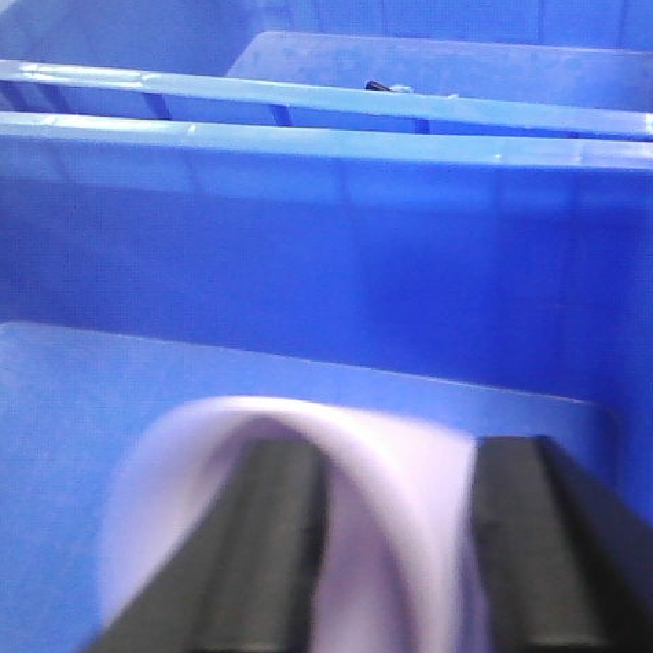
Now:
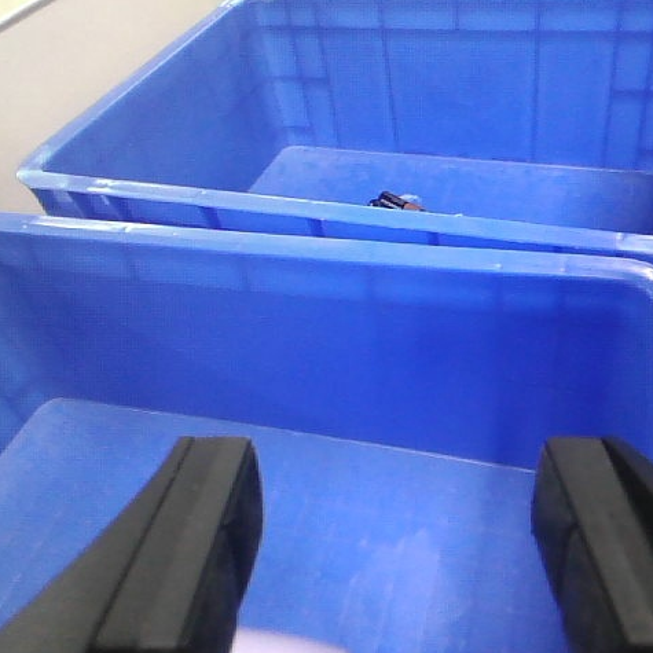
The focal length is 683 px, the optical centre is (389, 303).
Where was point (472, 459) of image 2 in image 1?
[468, 383]
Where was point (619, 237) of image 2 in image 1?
[649, 118]
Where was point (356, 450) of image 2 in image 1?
[340, 374]
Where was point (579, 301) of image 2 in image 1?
[597, 199]
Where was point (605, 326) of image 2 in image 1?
[628, 229]
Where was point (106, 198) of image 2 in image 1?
[36, 87]
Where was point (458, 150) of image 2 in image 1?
[455, 33]
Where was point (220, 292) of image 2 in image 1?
[169, 196]
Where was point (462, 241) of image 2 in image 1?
[455, 128]
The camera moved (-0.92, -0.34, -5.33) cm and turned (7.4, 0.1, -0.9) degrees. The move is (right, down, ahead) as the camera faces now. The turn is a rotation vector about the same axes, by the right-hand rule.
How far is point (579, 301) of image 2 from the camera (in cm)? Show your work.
Same point in image 1: (597, 199)
Lens distortion: small
With the camera's turn undone = (597, 199) rotated by (-7.4, -0.1, 0.9) degrees = (594, 291)
Disparity in x = 594 - 579 = 15 px
Pixels from centre = 594 - 389 = 205 px
Depth = (focal length × move right - pixels from centre × move ahead) / disparity = (683 × (-0.92) - 205 × (-5.33)) / 15 = (-628.36 - (-1092.65)) / 15 = 464.29 / 15 = 31.0 cm
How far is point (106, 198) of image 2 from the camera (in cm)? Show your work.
Same point in image 1: (36, 87)
Lens distortion: small
With the camera's turn undone = (36, 87) rotated by (-7.4, -0.1, 0.9) degrees = (48, 175)
Disparity in x = 48 - 106 = -58 px
Pixels from centre = 48 - 389 = -341 px
Depth = (focal length × move right - pixels from centre × move ahead) / disparity = (683 × (-0.92) - (-341) × (-5.33)) / (-58) = (-628.36 - 1817.53) / (-58) = -2445.89 / (-58) = 42.2 cm
